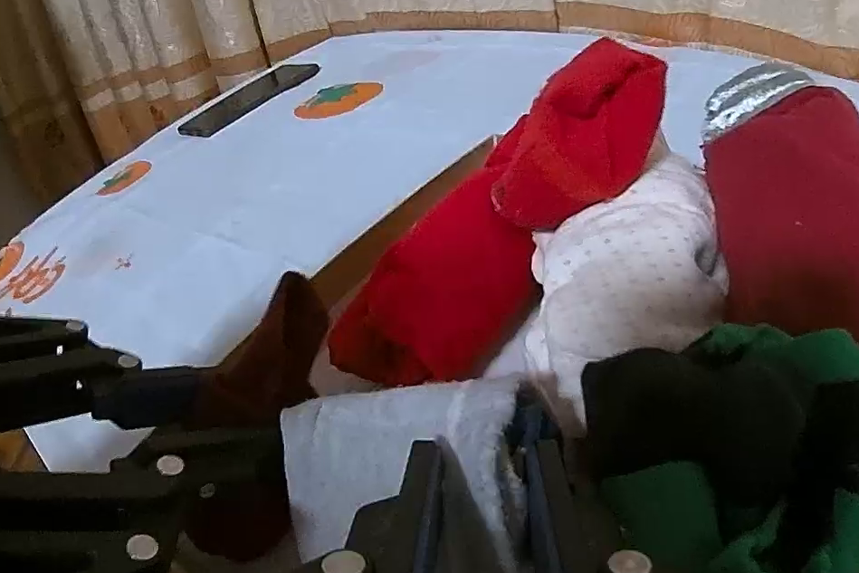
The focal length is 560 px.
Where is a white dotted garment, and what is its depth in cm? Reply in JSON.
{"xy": [634, 272], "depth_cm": 15.5}
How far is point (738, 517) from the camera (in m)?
0.098
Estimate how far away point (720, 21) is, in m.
0.439
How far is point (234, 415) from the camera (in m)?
0.152
